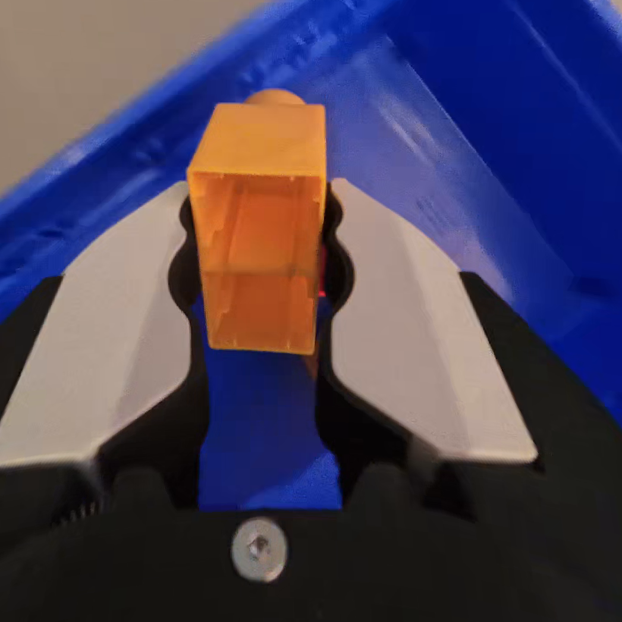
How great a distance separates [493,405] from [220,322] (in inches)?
3.10

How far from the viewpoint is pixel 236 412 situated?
0.836 feet

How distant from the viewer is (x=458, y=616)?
0.176ft

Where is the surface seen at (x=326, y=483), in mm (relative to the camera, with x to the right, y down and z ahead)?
(5, 82, 269)

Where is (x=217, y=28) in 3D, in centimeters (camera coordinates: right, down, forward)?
(-4.8, -14.7, 22.0)

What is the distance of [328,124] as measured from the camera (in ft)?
0.771

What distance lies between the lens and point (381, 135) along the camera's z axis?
240mm

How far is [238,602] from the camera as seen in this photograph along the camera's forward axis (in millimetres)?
53

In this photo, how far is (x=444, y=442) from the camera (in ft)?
0.234

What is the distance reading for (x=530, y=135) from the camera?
0.210 metres

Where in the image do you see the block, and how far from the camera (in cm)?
(258, 238), 12.1 cm

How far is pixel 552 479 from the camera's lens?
69 mm
